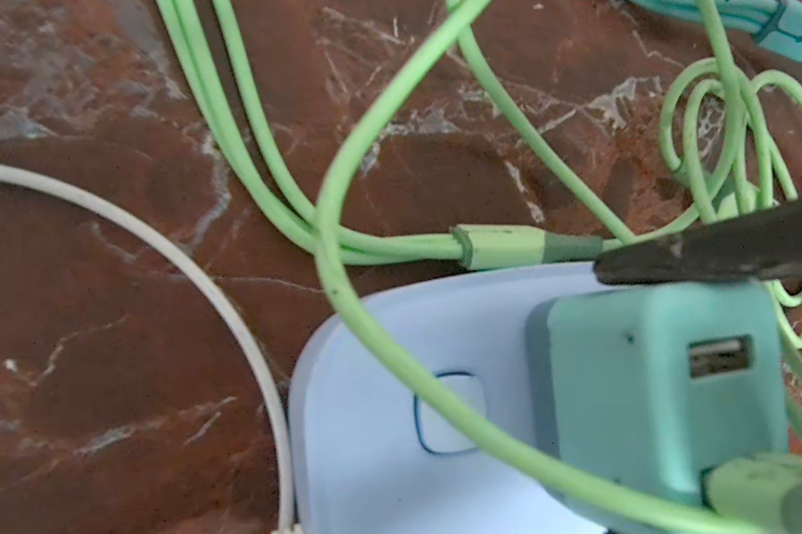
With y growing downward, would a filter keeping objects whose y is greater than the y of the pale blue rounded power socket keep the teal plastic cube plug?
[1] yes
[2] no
[2]
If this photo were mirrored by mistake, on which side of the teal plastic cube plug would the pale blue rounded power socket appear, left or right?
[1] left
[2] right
[2]
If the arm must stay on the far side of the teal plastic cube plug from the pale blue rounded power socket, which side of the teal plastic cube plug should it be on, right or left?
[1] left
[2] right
[2]
